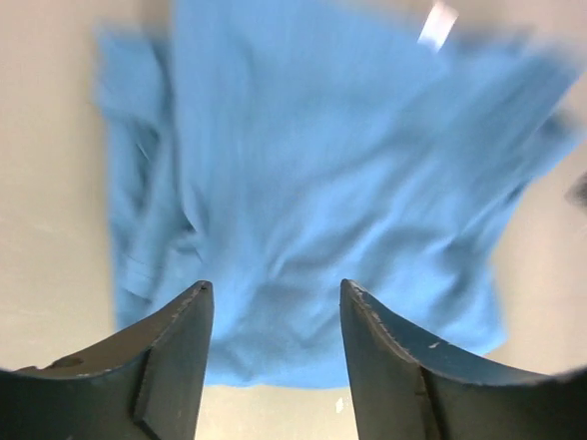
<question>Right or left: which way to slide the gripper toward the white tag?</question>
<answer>right</answer>
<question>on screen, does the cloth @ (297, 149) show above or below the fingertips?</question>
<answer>above</answer>
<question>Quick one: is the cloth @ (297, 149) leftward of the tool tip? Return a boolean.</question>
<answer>false</answer>
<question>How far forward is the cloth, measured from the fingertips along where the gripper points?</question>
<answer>3.6 inches</answer>
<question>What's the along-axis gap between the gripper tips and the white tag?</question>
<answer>7.8 inches</answer>
